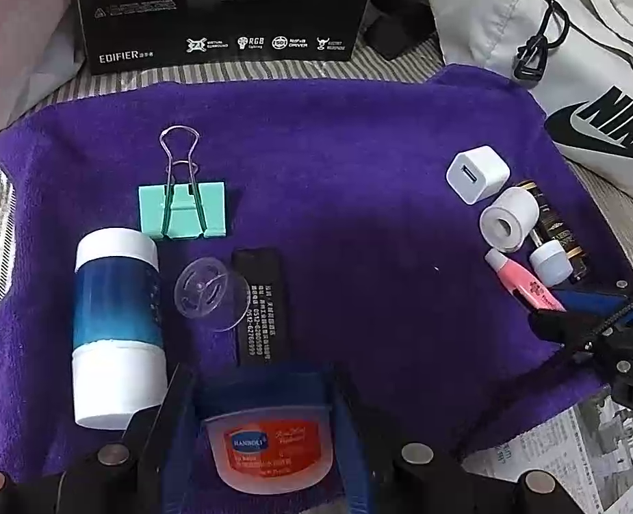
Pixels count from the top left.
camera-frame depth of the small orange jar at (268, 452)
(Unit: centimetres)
10.2 centimetres

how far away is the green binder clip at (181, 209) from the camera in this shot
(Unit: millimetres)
191 millimetres

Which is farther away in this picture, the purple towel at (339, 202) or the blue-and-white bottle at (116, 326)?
the purple towel

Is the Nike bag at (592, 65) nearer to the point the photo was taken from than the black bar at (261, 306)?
no

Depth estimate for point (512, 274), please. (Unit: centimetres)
21.8 centimetres

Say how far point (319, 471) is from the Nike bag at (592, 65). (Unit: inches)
12.8 inches

